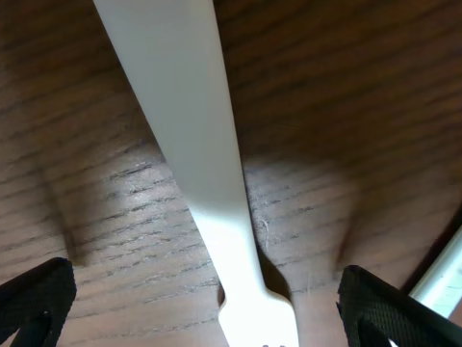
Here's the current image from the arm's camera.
Input: how far the white handle at (x=163, y=30) from gripper fingers
[a] 4.4cm
[b] 2.7cm
[c] 1.6cm
[d] 7.1cm
Output: [d]
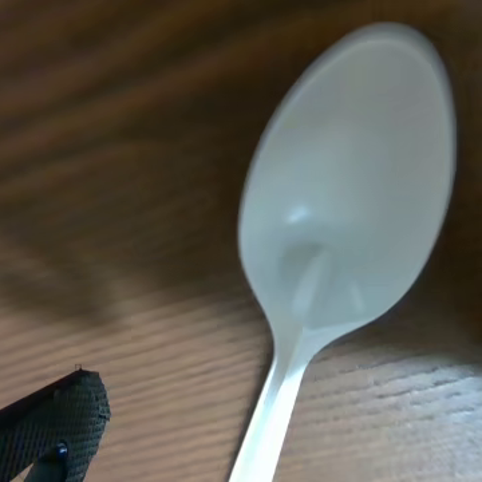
Input: how far the white utensil at (x=348, y=182) from gripper fingers
[a] 2.2cm
[b] 1.0cm
[c] 4.7cm
Output: [c]
